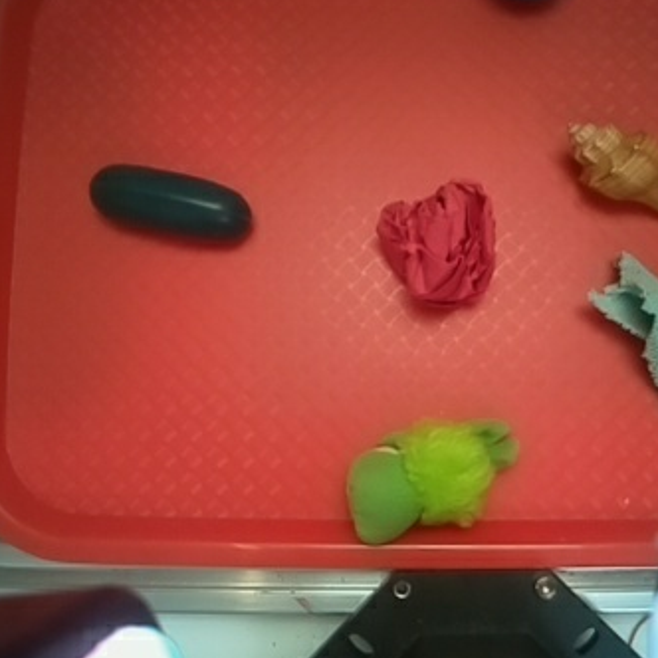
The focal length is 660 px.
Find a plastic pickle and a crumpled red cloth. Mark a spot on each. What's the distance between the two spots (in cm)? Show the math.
Plastic pickle: at (171, 207), depth ≈ 27.5 cm
Crumpled red cloth: at (438, 244), depth ≈ 27.4 cm
Difference in the image plane ≈ 11.5 cm
Depth difference = 27.5 - 27.4 = 0.1 cm
Straight-line distance = √(difference in the image plane² + depth difference²) = √(11.5² + 0.1²) = 11.5 cm
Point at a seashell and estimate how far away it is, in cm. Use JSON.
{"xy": [639, 177], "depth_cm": 28.3}
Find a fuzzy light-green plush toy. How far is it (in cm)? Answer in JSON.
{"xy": [427, 478], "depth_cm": 25.5}
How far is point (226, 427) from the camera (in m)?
0.285
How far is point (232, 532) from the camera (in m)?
0.270
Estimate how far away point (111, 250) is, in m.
0.288
